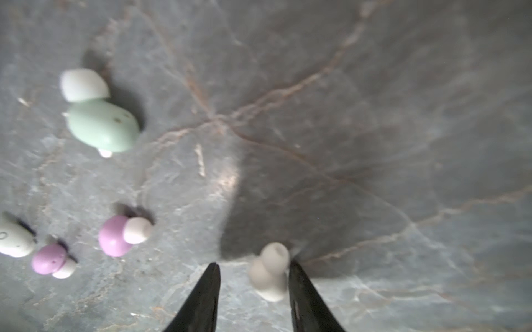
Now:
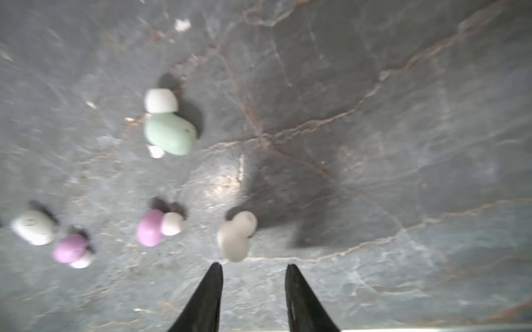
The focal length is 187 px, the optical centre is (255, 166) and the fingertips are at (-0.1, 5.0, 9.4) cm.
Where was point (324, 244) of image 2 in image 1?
[313, 245]
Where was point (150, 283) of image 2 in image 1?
[137, 289]
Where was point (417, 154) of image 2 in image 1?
[426, 123]
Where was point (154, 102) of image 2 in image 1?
[72, 88]
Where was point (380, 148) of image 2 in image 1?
[371, 120]
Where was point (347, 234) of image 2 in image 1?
[340, 233]
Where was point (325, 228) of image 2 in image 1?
[312, 227]
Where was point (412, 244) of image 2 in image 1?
[426, 242]
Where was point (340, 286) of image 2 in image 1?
[338, 291]
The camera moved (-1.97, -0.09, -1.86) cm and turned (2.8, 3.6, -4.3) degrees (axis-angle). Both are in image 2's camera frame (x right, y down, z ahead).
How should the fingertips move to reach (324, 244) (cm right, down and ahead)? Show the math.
Match in image 1: (313, 245)
Lens distortion: small
Corrected for the turn = (313, 245) rotated by (-2.8, -3.6, 4.3) degrees = (295, 258)
Disparity in x = 295 - 324 = -29 px
Pixels from centre = 295 - 255 = 40 px
Depth = (focal length * move right - pixels from centre * move ahead) / disparity = (187 * (-1.97) - 40 * (-1.86)) / (-29) = (-368.39 - (-74.4)) / (-29) = -293.99 / (-29) = 10.1 cm
Right of the camera: about 3.8 cm
Down from the camera: about 4.0 cm
Offset = (right, down, depth) - fingertips = (3.8, 4.0, 10.1) - (-0.1, 5.0, 9.4) = (3.9, -1.0, 0.7) cm
Between the fingers? maybe
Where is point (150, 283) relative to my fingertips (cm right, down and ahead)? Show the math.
Match in image 1: (137, 289)
Lens distortion: small
Corrected for the turn = (137, 289) rotated by (-2.8, -3.6, 4.3) degrees = (105, 298)
Disparity in x = 105 - 150 = -45 px
Pixels from centre = 105 - 255 = -150 px
Depth = (focal length * move right - pixels from centre * move ahead) / disparity = (187 * (-1.97) - (-150) * (-1.86)) / (-45) = (-368.39 - 279) / (-45) = -647.39 / (-45) = 14.4 cm
Right of the camera: about -8.1 cm
Down from the camera: about 8.5 cm
Offset = (right, down, depth) - fingertips = (-8.1, 8.5, 14.4) - (-0.1, 5.0, 9.4) = (-8.0, 3.5, 5.0) cm
Between the fingers? no
